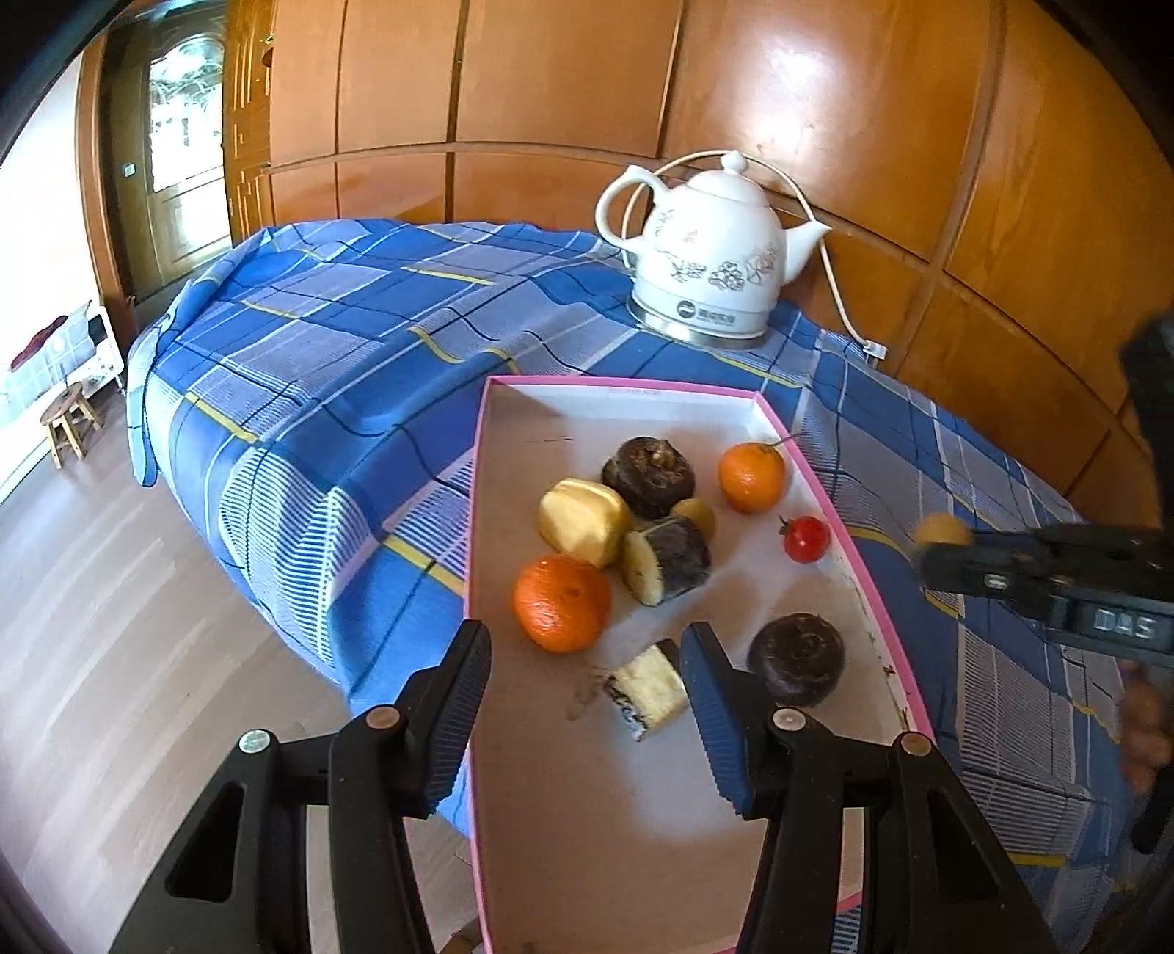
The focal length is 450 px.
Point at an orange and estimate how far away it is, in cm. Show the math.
Position in the image: (560, 594)
Edge pixels: (512, 603), (610, 603)
Size in the image = 610 - 512 = 98 px
Physical size ~ 3.7 cm
Distance = focal length * physical size / size in the image = 450 * 3.7 / 98 = 17.0 cm
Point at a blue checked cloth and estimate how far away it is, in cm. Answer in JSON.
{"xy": [303, 402], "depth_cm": 28.0}
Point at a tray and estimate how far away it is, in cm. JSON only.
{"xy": [609, 842], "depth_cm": 13.1}
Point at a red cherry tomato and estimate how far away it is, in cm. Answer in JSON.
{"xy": [805, 534], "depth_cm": 21.9}
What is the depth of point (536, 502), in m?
0.240
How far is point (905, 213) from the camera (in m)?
0.347
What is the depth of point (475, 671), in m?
0.102
